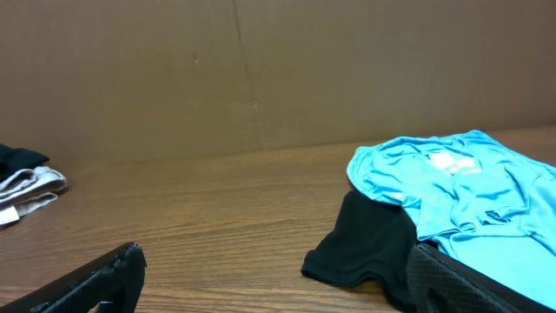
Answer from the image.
If I drew a straight line from the black garment seen at (360, 243) to the blue shirt seen at (452, 187), how long would it be?
Answer:
Roughly 153 mm.
I'd like the distance from the camera to the surface at (306, 243).
Answer:
366 mm from the camera.
What's the depth to the black garment seen at (360, 243)?
Answer:
Roughly 344 mm.
Checking: how far is the blue shirt seen at (452, 187) from my camera right now?
Answer:
Depth: 378 mm.
Ranking the surface at (142, 276) and the surface at (185, 276) by distance from the camera, which comes out farther?
Answer:
The surface at (185, 276) lies farther out.
Looking at this photo, what's the depth of the surface at (80, 106)?
Answer:
Depth: 651 mm.
how far past the surface at (54, 274) is the surface at (192, 199), depth-wise
Answer:
Depth difference is 127 mm.
does the camera sit more than 140 mm from the surface at (124, 277)
Answer:
No
